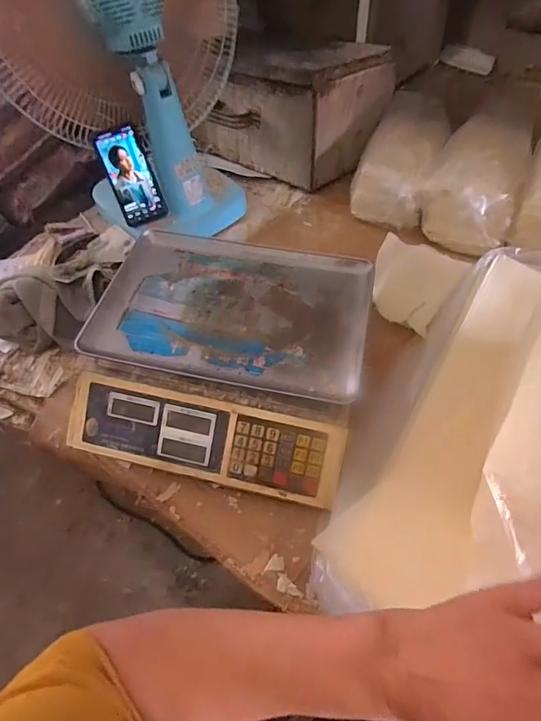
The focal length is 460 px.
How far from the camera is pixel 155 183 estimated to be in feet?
2.575

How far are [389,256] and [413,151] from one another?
0.189 m

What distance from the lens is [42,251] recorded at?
0.835 metres

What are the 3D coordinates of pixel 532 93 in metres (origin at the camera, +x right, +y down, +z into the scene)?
(0.585, -0.597, 1.025)

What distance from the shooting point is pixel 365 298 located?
0.587m

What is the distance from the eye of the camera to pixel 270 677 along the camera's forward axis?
256 millimetres

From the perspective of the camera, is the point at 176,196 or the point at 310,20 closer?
the point at 176,196

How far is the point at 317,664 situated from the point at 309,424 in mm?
285

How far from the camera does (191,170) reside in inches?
30.40

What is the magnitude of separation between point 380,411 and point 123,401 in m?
0.324

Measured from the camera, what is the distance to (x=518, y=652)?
20.9cm

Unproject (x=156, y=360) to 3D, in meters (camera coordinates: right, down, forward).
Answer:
(-0.135, 0.000, 0.547)

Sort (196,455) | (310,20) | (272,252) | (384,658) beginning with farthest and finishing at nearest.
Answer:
(310,20) → (272,252) → (196,455) → (384,658)

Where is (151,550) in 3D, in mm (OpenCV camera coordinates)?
(-247, 395, 953)

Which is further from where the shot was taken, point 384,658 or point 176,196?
point 176,196

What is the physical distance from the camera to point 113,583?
0.946 m

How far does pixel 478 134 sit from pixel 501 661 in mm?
793

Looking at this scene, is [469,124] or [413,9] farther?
[413,9]

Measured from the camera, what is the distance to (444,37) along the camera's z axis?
1165 millimetres

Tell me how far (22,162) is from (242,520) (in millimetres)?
1566

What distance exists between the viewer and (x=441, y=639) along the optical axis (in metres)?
0.232

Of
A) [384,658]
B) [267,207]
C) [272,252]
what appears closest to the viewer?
[384,658]

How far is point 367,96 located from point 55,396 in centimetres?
77.1
